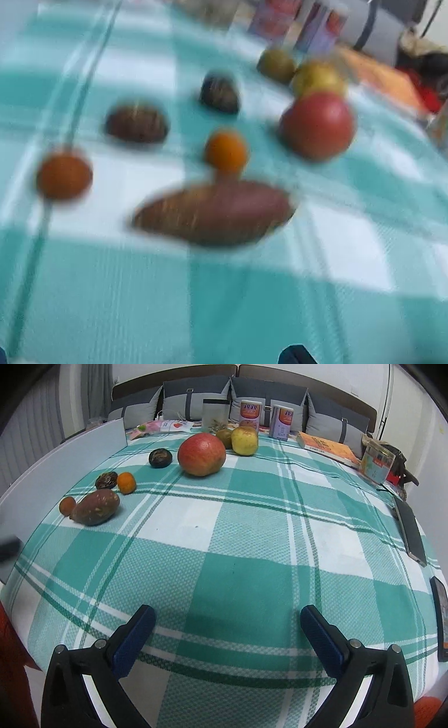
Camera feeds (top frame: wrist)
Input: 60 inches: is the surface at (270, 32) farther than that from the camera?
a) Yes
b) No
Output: b) No
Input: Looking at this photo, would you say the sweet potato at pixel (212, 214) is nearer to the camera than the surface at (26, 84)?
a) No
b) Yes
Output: b) Yes
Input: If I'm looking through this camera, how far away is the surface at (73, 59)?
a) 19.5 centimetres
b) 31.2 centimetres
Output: b) 31.2 centimetres
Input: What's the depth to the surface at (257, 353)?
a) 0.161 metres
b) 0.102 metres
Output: a) 0.161 metres
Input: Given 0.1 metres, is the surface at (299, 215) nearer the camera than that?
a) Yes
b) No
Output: b) No
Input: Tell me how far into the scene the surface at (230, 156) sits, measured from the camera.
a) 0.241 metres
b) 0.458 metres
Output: a) 0.241 metres
